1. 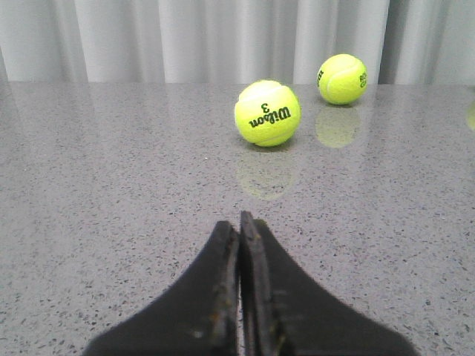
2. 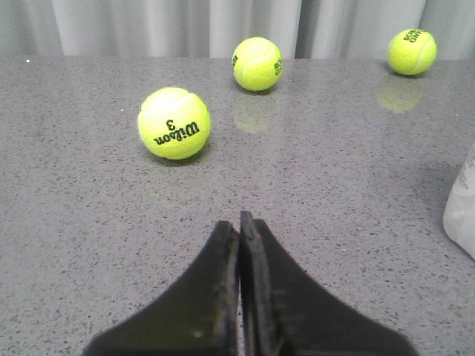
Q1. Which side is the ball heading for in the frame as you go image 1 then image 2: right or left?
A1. Left.

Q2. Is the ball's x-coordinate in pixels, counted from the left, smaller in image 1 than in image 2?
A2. No.

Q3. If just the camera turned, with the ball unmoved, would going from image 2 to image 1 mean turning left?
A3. Yes.

